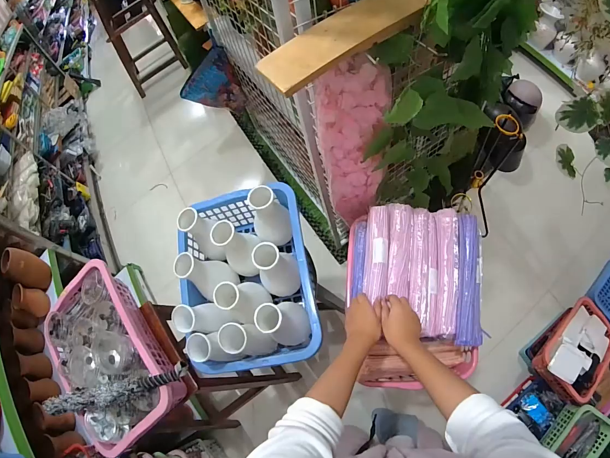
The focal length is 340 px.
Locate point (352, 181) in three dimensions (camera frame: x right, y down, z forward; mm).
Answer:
(109, -110, 767)

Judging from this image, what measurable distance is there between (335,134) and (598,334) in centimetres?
135.4

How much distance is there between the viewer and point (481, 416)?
0.344 metres

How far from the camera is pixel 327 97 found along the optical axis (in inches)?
22.79

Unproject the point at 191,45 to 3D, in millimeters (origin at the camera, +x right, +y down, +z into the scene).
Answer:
(-741, -1084, 1742)

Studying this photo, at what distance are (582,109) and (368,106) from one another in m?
0.386

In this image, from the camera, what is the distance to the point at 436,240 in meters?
0.744

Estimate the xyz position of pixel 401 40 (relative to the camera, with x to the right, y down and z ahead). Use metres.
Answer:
(0.148, -0.316, 0.478)

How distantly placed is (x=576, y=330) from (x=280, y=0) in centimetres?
147.3

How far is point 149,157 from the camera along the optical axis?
200.3cm

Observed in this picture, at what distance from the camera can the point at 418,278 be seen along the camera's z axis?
708 mm

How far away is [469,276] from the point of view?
67.7 cm

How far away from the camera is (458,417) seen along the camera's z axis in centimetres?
36.6

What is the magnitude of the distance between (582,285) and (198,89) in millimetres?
2047

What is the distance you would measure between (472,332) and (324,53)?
63.9 centimetres

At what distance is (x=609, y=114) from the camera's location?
38.6 centimetres

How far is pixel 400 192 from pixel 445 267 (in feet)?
0.891

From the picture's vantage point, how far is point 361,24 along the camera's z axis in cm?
44.1
